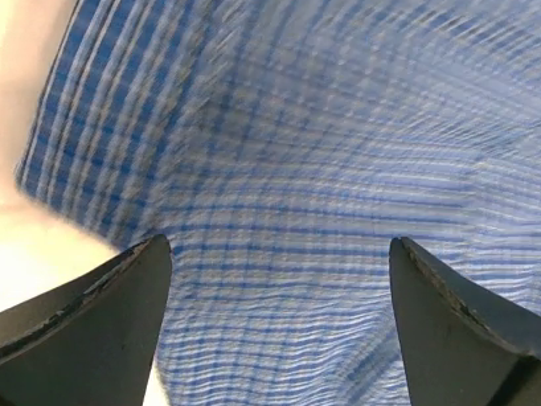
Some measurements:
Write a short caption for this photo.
A robot gripper hovers over a rumpled blue and white cloth.
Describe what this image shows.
A blue and white patterned cloth lies rumpled on a pale surface, filling most of the view. Part of it is folded or layered at the upper left, where the pattern looks darker. Two dark gripper fingers reach in from the lower left and lower right.
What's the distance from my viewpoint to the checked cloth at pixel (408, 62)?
From the lens, the checked cloth at pixel (408, 62) is about 0.195 m away.
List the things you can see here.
A blue and white cloth, a pale surface and two dark gripper fingers.
